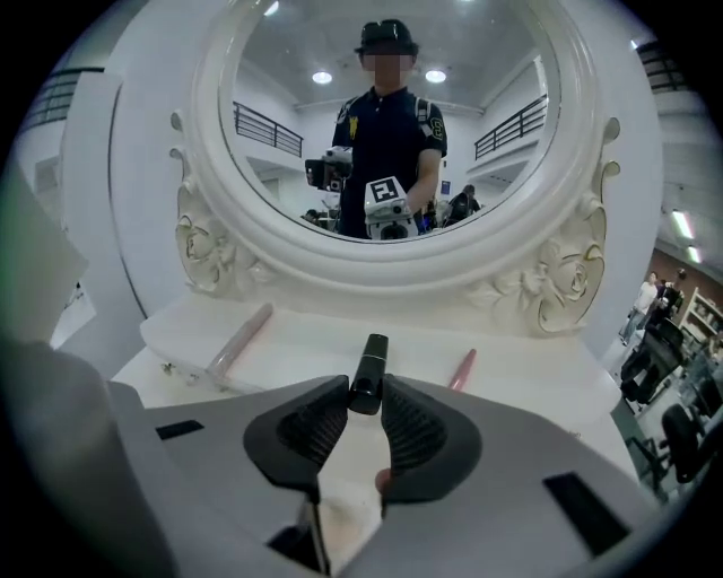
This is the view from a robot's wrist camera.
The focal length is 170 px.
**Question:** Estimate the camera's range to the spot at (356,386).
[1] 10 cm
[2] 4 cm
[3] 6 cm
**Answer:** 1

**Question:** Find the distance between the spot at (402,353) and the camera.
[1] 17 cm
[2] 12 cm
**Answer:** 1

**Question:** Which is more close to camera, the spot at (497,292) or the spot at (506,235)?
[1] the spot at (497,292)
[2] the spot at (506,235)
**Answer:** 2

**Question:** Compute the depth of the spot at (456,157) in camera coordinates.
[1] 294 cm
[2] 582 cm
[3] 1151 cm
[4] 149 cm
**Answer:** 1

**Question:** Can you tell how far the spot at (434,262) is from the camera?
[1] 23 cm
[2] 7 cm
[3] 15 cm
[4] 10 cm
**Answer:** 3

**Question:** what is distance of the spot at (249,383) to the camera
[1] 13 cm
[2] 19 cm
**Answer:** 1

